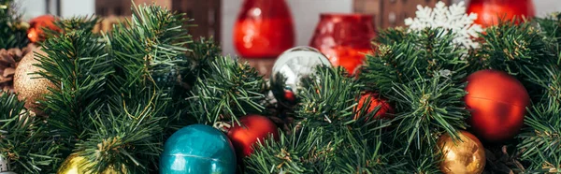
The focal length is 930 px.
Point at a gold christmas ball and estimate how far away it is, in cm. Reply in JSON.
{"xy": [31, 81], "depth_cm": 89.6}
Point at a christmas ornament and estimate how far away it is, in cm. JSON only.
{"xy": [496, 104], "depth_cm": 87.5}
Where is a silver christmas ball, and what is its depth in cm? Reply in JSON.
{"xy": [294, 72], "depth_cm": 99.7}
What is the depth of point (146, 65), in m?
0.872
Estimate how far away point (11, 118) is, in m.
0.837
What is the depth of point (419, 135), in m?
0.843
